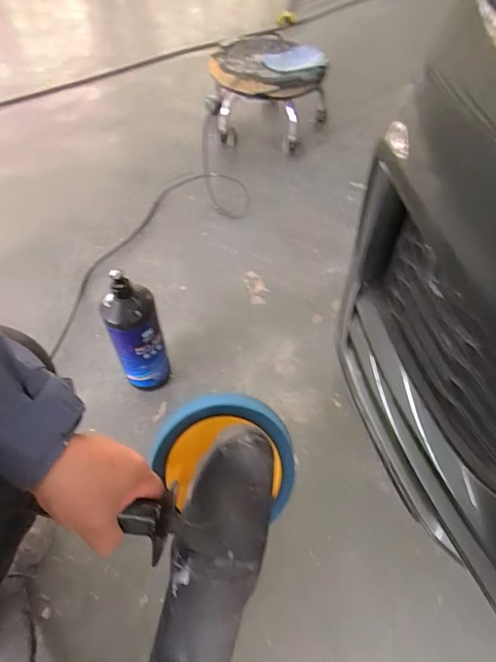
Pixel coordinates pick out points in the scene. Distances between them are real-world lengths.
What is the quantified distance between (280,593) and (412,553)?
19.6 cm

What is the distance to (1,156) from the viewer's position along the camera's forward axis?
4.410ft

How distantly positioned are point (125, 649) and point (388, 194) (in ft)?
2.103

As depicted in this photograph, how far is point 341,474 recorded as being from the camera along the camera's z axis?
0.694 m

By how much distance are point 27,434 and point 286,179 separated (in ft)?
3.456

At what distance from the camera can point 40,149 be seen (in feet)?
4.263

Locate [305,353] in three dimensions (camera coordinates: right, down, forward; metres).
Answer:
(0.111, 0.043, 0.822)

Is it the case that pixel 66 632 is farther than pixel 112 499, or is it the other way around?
pixel 66 632

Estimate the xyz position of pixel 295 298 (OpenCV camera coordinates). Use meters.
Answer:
(0.101, -0.071, 0.916)

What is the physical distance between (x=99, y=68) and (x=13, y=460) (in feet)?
5.715

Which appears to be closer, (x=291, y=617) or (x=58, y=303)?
(x=291, y=617)

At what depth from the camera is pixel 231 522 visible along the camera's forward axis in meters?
0.347

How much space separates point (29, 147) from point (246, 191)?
28.55 inches

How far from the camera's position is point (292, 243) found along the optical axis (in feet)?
3.358

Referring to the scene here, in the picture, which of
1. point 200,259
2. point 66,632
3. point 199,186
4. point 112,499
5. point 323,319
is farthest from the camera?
point 199,186

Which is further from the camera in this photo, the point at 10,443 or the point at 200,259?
the point at 200,259

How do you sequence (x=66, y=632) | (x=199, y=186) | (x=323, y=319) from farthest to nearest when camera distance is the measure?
(x=199, y=186), (x=323, y=319), (x=66, y=632)

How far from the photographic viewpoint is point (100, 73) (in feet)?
5.303

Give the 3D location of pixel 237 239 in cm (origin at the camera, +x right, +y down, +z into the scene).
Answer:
(-2.4, -21.9, 102.0)

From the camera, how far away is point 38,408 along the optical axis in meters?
0.303

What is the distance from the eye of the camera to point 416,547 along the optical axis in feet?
1.983

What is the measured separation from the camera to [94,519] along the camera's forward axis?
1.043 feet

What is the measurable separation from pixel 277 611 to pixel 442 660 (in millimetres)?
220
